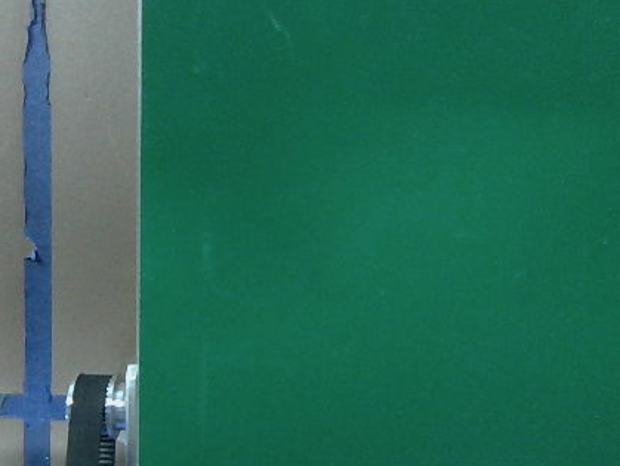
Question: What depth does the camera see the spot at column 567, row 423 at?
(A) 19.1 cm
(B) 158.8 cm
(C) 38.7 cm
(D) 78.4 cm
Answer: (A) 19.1 cm

Question: which is nearer, the spot at column 571, row 438 or the spot at column 116, row 238
(A) the spot at column 571, row 438
(B) the spot at column 116, row 238
Answer: (A) the spot at column 571, row 438

Question: Compute the norm of the vector from the spot at column 404, row 306 to the spot at column 289, row 55.
(A) 15.8 cm
(B) 7.2 cm
Answer: (B) 7.2 cm

